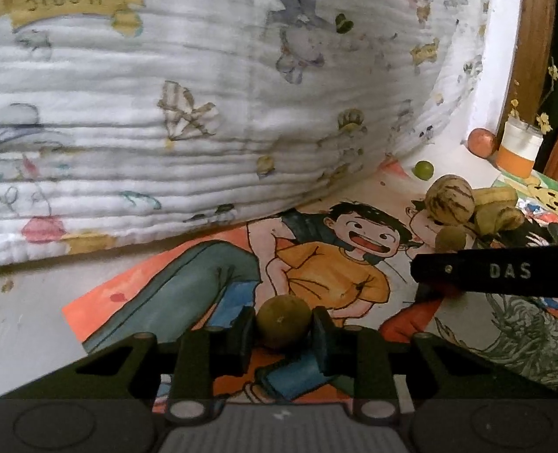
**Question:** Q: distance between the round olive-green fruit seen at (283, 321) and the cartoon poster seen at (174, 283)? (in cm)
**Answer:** About 7.9 centimeters apart.

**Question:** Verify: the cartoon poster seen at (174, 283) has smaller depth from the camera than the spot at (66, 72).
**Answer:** no

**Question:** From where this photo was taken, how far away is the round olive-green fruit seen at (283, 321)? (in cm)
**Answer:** Roughly 13.8 centimeters.

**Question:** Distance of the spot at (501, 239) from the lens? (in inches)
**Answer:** Approximately 11.5 inches.

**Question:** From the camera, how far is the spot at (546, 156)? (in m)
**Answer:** I'd say 0.724 meters.

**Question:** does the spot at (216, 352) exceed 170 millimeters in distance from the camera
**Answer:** no

